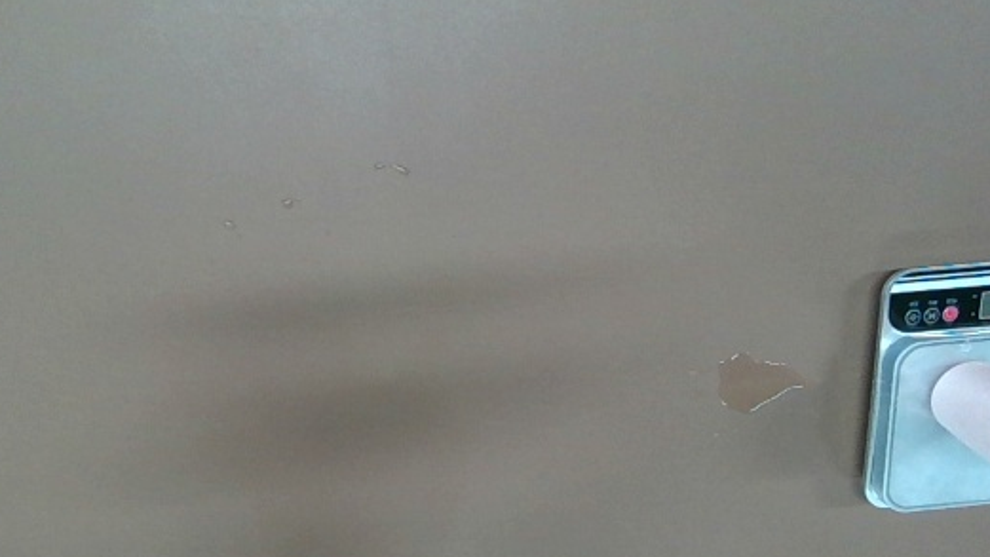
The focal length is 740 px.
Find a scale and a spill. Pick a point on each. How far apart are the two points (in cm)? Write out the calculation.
Scale: pixel (935, 449), depth ≈ 58.2 cm
Spill: pixel (749, 383), depth ≈ 59.3 cm
Difference in the image plane ≈ 15.4 cm
Depth difference = 59.3 - 58.2 = 1.1 cm
Straight-line distance = √(difference in the image plane² + depth difference²) = √(15.4² + 1.1²) = 15.4 cm
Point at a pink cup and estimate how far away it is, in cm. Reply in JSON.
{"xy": [970, 396], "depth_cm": 52.2}
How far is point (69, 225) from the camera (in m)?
0.541
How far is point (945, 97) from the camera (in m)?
0.536
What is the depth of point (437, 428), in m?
0.596
